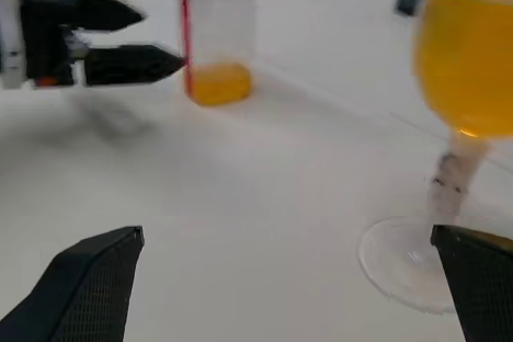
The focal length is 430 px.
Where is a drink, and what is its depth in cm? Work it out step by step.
Location: (219, 83)
Opposite edges: (187, 83), (252, 83)
Apparent size = 252 − 187 = 65 px
True size ≈ 5.8 cm
Distance = focal length × true size ÷ apparent size = 430 × 5.8 ÷ 65 = 38.4 cm
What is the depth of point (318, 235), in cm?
24.6
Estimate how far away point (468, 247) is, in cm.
8.9
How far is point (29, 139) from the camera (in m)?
0.310
